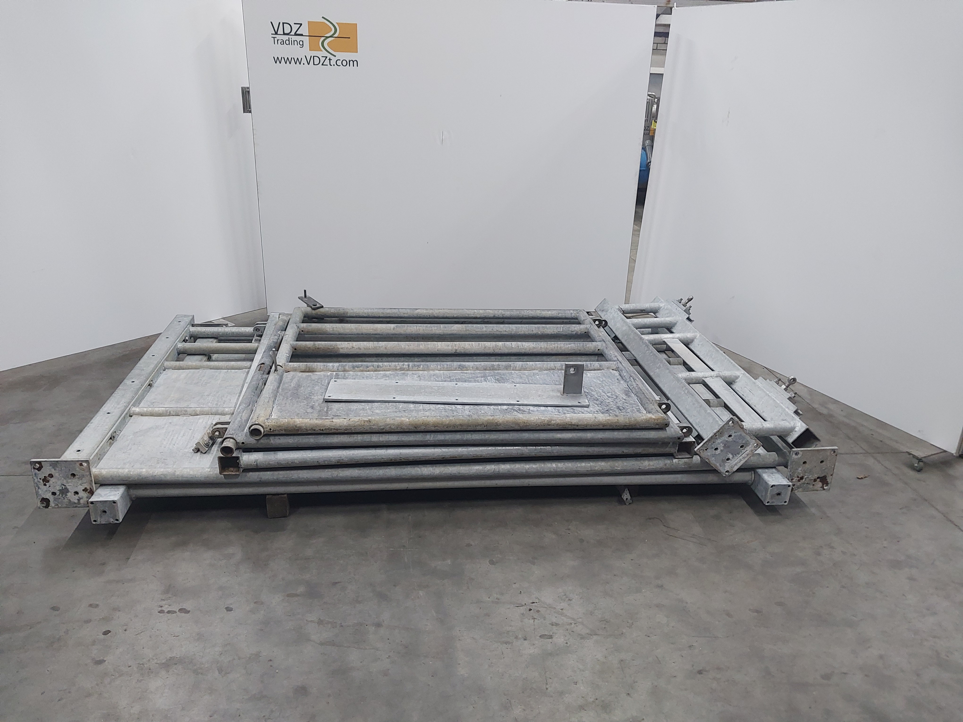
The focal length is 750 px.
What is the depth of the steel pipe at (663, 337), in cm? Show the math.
Edges: (641, 336), (698, 334)
Actual size ≈ 31.2 cm
Apparent size = √((698 − 641)² + (336 − 334)²) = 57 px
Distance from the camera = focal length × actual size ÷ apparent size = 750 × 31.2 ÷ 57 = 410.5 cm
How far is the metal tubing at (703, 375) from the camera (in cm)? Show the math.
Edges: (678, 376), (740, 375)
Actual size ≈ 29.8 cm
Apparent size = √((740 − 678)² + (376 − 375)²) = 62 px
Distance from the camera = focal length × actual size ÷ apparent size = 750 × 29.8 ÷ 62 = 360.5 cm
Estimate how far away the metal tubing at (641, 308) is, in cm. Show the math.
Edges: (619, 308), (662, 306)
Actual size ≈ 25.9 cm
Apparent size = √((662 − 619)² + (308 − 306)²) = 43 px
Distance from the camera = focal length × actual size ÷ apparent size = 750 × 25.9 ÷ 43 = 451.7 cm
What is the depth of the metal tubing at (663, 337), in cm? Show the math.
Edges: (642, 337), (698, 335)
Actual size ≈ 30.7 cm
Apparent size = √((698 − 642)² + (337 − 335)²) = 56 px
Distance from the camera = focal length × actual size ÷ apparent size = 750 × 30.7 ÷ 56 = 411.2 cm
